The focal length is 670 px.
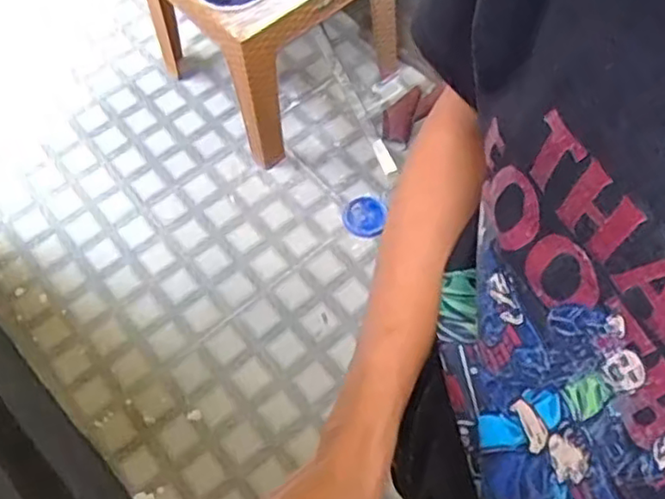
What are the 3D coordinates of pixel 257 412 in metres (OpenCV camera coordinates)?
(-0.166, 0.358, 1.510)

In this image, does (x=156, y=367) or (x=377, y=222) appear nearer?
(x=156, y=367)

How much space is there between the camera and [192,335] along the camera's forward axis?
5.228 feet

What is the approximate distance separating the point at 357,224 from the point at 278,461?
0.60 metres

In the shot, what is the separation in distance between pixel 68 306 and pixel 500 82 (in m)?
1.49

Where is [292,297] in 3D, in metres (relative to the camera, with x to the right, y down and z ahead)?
(-0.099, 0.114, 1.636)

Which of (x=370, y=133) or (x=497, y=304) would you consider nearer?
(x=497, y=304)

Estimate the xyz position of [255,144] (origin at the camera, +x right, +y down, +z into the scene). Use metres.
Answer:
(-0.202, -0.272, 1.727)

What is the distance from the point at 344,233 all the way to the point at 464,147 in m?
1.26

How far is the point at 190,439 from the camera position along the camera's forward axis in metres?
1.48

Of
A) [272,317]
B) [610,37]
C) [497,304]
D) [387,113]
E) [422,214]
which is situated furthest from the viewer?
[387,113]

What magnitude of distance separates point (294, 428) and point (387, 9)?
3.619 feet

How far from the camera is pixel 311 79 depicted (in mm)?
1973

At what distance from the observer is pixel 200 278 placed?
1.66 metres

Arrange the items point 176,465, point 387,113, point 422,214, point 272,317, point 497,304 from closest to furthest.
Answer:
point 497,304 < point 422,214 < point 176,465 < point 272,317 < point 387,113

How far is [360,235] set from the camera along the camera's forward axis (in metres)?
1.71

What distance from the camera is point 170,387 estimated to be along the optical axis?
1.54 metres

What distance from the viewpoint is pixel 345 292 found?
5.359 feet

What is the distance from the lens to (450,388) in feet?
1.40

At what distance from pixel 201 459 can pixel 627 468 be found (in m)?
1.30

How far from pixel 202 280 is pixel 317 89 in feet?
2.23

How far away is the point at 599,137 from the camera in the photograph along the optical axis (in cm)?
24.3

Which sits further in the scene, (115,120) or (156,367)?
(115,120)
